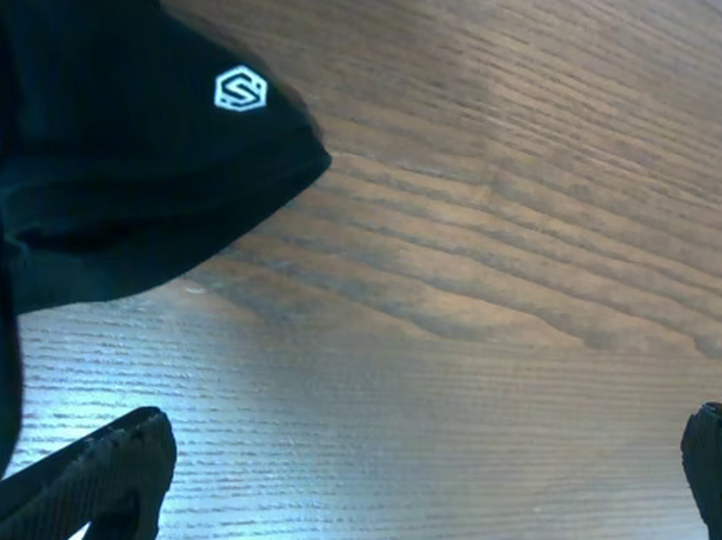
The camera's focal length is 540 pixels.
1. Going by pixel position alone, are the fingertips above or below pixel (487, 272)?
Below.
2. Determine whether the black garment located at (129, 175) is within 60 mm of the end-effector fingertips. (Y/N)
N.
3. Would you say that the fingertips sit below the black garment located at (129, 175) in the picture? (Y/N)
Y.
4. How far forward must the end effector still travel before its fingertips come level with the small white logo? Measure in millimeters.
124
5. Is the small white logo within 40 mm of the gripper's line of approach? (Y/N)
N.
